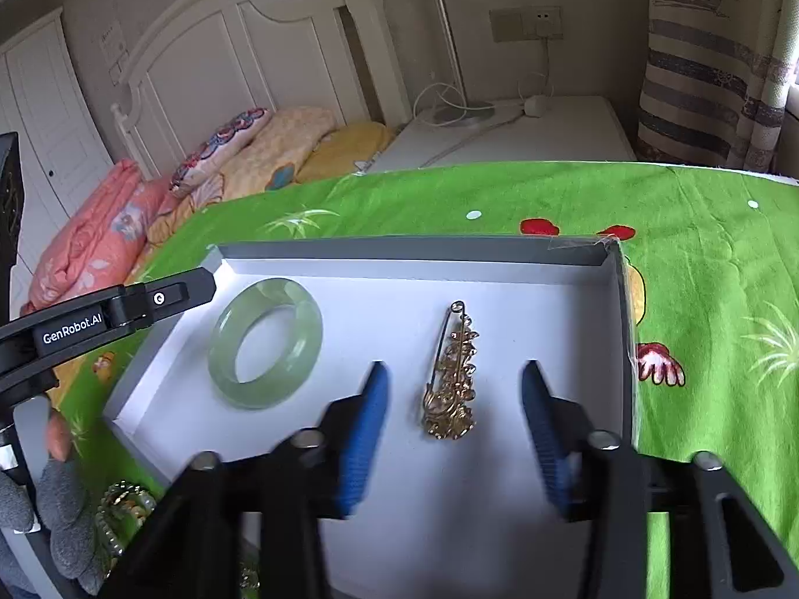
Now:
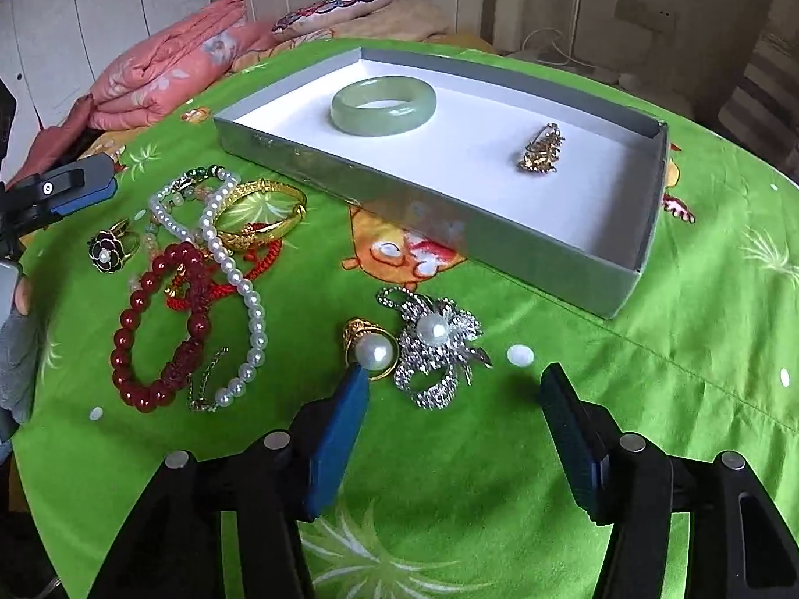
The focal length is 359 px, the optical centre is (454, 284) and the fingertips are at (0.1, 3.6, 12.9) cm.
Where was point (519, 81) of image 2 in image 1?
[400, 246]
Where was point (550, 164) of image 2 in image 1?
[462, 414]
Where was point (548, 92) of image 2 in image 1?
[440, 250]
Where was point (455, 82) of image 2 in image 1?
[334, 268]
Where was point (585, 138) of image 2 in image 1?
[512, 298]
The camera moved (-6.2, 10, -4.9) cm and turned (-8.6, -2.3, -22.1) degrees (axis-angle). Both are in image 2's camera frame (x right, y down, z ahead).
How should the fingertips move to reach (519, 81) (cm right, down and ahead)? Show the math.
Same point in image 1: (400, 246)
Lens distortion: too large to triangulate
Depth by eye ≈ 24.9 cm
Right of the camera ≈ 5.1 cm
Down from the camera ≈ -16.2 cm
From the fingertips = (right, down, depth) − fingertips = (5.1, -16.2, 24.9) − (0.1, 3.6, 12.9) = (5.0, -19.8, 12.0) cm
Between the fingers? no
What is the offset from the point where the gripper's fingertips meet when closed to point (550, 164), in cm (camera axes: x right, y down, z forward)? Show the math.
Same point in image 1: (462, 414)
Lens distortion: small
With the camera's turn undone = (462, 414) rotated by (8.6, 2.3, 22.1) degrees = (438, 353)
Parallax in y = 353 − 164 = 189 px
Pixels from centre = 353 − 284 = 69 px
Depth = (focal length × move down − pixels from centre × move ahead) ÷ parallax = (359 × 10 − 69 × (-4.9)) ÷ 189 = (3590 − (-338.1)) ÷ 189 = 3928.1 ÷ 189 = 20.8 cm
Right of the camera ≈ 5.9 cm
Down from the camera ≈ -7.4 cm
From the fingertips = (right, down, depth) − fingertips = (5.9, -7.4, 20.8) − (0.1, 3.6, 12.9) = (5.8, -11.0, 7.9) cm
Between the fingers? no
